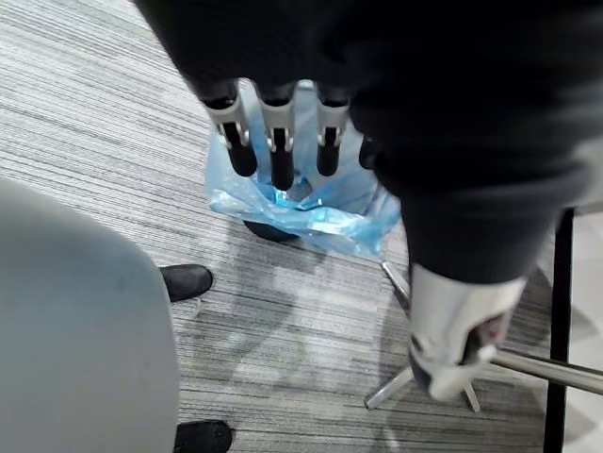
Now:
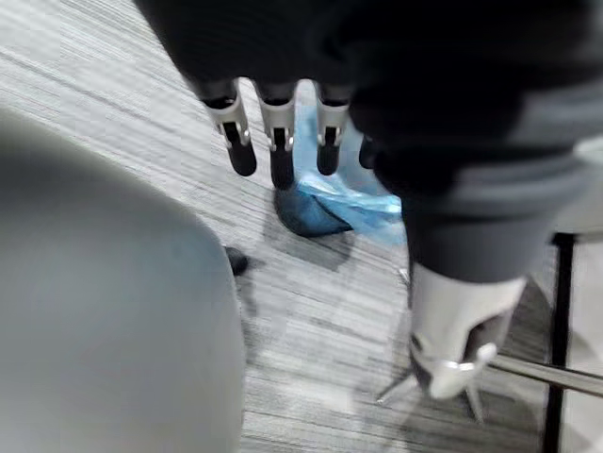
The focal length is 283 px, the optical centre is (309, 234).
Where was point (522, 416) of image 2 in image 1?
[522, 400]
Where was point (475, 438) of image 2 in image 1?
[473, 429]
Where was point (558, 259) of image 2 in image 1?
[557, 234]
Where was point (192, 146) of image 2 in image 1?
[140, 157]
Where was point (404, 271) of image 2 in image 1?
[388, 265]
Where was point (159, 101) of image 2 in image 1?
[98, 111]
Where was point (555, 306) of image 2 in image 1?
[554, 284]
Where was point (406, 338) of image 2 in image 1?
[395, 335]
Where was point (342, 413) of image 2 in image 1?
[328, 420]
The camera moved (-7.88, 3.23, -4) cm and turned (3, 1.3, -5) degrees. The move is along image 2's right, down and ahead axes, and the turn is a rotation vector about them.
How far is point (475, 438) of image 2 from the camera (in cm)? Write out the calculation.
Match in image 1: (473, 429)
Lens distortion: small
Corrected for the turn = (473, 429) rotated by (-3, -1.3, 5) degrees = (452, 463)
Disparity in y = 463 - 438 = 25 px
Pixels from centre = 463 - 234 = 229 px
Depth = (focal length * move down - pixels from centre * move ahead) / disparity = (283 * 3.23 - 229 * (-4)) / 25 = (914.09 - (-916)) / 25 = 1830.09 / 25 = 73.2 cm
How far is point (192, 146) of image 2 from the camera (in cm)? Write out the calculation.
Match in image 1: (140, 157)
Lens distortion: small
Corrected for the turn = (140, 157) rotated by (-3, -1.3, 5) degrees = (140, 157)
Disparity in x = 140 - 192 = -52 px
Pixels from centre = 140 - 309 = -169 px
Depth = (focal length * move right - pixels from centre * move ahead) / disparity = (283 * (-7.88) - (-169) * (-4)) / (-52) = (-2230.04 - 676) / (-52) = -2906.04 / (-52) = 55.9 cm
